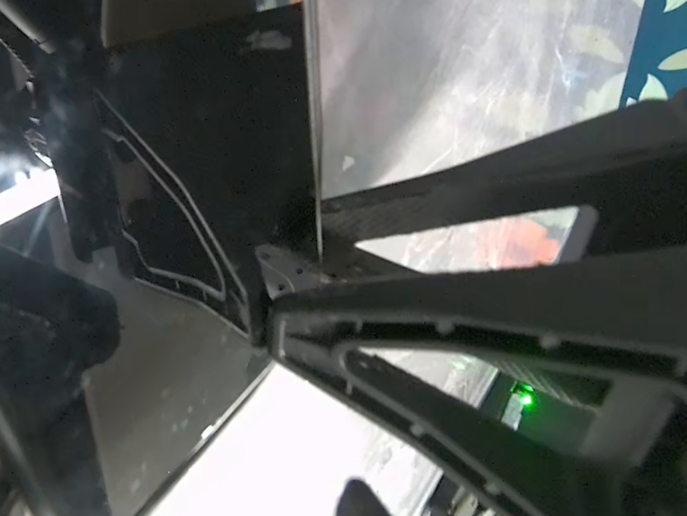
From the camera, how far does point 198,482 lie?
14.5 centimetres

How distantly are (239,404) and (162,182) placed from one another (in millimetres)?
69

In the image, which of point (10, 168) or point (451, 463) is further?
point (451, 463)

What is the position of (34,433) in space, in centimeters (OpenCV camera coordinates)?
(-4.8, 2.6, 8.8)

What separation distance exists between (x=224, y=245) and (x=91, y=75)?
0.039 metres

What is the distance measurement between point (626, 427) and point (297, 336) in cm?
5.4

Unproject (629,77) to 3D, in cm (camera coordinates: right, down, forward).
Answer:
(25.0, -15.9, 62.5)

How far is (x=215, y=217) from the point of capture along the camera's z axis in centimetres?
10.0

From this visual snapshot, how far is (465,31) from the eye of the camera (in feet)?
0.673

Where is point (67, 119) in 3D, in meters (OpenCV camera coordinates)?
(-0.037, -0.017, 0.074)

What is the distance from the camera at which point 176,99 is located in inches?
3.39

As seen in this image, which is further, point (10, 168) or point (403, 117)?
point (403, 117)

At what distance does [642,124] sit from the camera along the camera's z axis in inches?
5.24

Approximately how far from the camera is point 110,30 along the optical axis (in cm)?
7.4

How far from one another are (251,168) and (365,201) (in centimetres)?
3.7

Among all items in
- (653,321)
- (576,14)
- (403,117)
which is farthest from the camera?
(576,14)

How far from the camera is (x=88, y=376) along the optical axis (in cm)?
9.6

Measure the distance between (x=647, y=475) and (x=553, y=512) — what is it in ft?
0.053

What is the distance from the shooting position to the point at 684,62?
1.966 feet

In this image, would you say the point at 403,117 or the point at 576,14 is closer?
the point at 403,117

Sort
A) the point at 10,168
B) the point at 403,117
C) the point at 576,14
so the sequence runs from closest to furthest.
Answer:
the point at 10,168, the point at 403,117, the point at 576,14

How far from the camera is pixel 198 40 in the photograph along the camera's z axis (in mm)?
85

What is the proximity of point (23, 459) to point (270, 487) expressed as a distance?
10.3cm
